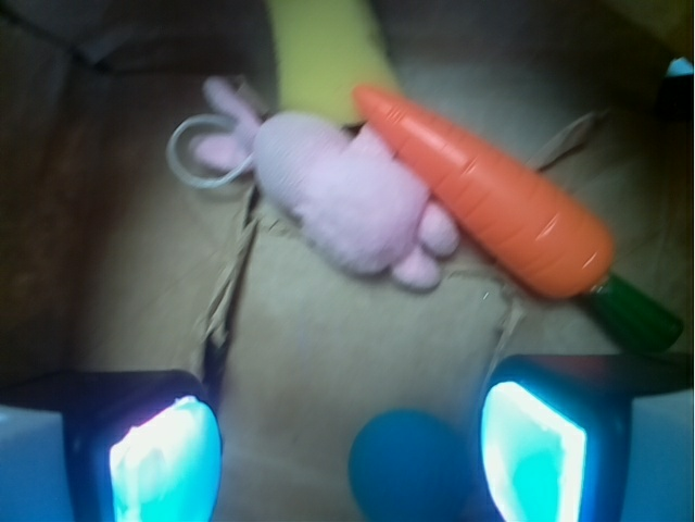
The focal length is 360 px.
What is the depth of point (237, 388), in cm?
15.1
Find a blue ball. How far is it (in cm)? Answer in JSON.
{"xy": [409, 465], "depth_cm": 11.1}
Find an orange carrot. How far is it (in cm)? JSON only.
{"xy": [483, 207], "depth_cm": 10.7}
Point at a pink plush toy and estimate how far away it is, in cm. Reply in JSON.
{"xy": [342, 200], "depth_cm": 11.2}
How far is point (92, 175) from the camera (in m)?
0.17
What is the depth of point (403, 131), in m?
0.11
